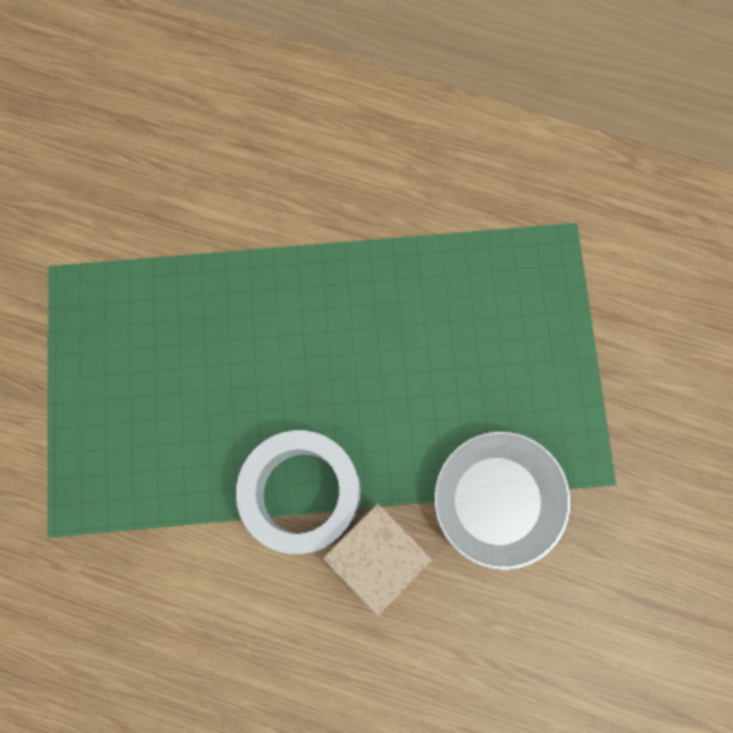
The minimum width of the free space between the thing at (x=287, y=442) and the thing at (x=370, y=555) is 0.005 meters.
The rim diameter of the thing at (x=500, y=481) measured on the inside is 0.120 meters.
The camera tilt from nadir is 12°.
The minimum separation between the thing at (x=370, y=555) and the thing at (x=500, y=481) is 0.023 meters.
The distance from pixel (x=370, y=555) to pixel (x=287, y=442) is 0.128 meters.
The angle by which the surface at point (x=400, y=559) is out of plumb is 90°.
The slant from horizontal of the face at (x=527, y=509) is 0°.
